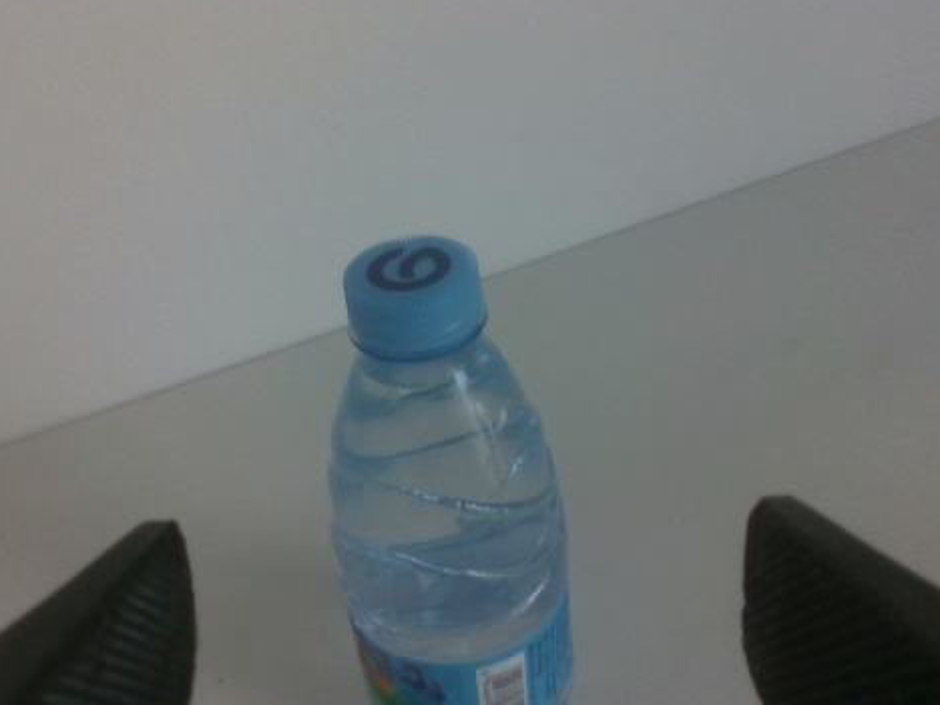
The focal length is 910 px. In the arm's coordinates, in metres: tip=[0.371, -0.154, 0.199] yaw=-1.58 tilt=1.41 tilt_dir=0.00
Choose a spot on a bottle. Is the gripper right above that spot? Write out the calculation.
Bottle: at (448, 515)
Spot straight below the gripper: below the picture
Error right in the picture ≈ -0.008 m
Error up in the picture ≈ 0.083 m
Picture right, in the arm's axes = (cos(yaw), sin(yaw)) = (cos(-1.58), sin(-1.58)) = (-0.009, -1.000)
Picture up, in the arm's axes = (-sin(yaw), cos(yaw)) = (1.000, -0.009)
Move = error right · picture right + error up · picture up = -0.008 · (-0.009, -1.000) + 0.083 · (1.000, -0.009) = (0.083, 0.007) m
New position = tip + move = (0.371, -0.154) + (0.083, 0.007) = (0.454, -0.147) m
Length of the move = √(0.083² + 0.007²) = 0.083 m
Lined up (within 0.02 m)? 0.083 ≥ 0.02, so no
